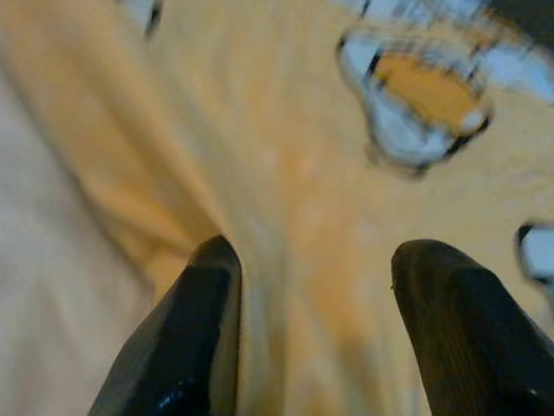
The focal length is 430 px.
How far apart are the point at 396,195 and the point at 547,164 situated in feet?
0.671

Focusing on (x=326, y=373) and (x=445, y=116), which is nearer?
(x=326, y=373)

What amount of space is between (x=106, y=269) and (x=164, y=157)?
4.4 cm

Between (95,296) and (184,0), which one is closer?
(95,296)

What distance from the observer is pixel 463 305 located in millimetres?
70

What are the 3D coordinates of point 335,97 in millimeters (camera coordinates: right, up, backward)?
(41, 77, -298)

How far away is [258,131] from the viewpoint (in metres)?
0.246

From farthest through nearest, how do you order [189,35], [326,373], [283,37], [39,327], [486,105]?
[486,105]
[283,37]
[189,35]
[326,373]
[39,327]

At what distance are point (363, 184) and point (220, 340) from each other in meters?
0.192

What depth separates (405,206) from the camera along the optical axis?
24.5 cm

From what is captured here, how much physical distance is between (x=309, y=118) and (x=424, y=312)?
0.201 metres

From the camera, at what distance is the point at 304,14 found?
383 mm

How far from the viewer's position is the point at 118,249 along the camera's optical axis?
0.143 meters

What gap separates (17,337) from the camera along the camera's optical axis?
0.385 ft

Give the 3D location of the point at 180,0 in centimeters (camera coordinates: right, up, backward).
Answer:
(-6.9, 14.9, -31.1)

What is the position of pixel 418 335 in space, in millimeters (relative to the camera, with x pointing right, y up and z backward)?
(29, -27, -87)

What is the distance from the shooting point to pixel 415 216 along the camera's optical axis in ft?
0.793

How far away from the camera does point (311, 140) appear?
255 mm

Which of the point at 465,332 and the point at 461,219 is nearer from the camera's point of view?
the point at 465,332

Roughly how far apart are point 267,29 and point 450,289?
11.91 inches

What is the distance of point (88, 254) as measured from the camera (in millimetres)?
142

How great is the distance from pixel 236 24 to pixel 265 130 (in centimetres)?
11.6

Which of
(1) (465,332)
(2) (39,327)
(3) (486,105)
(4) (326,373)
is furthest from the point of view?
(3) (486,105)
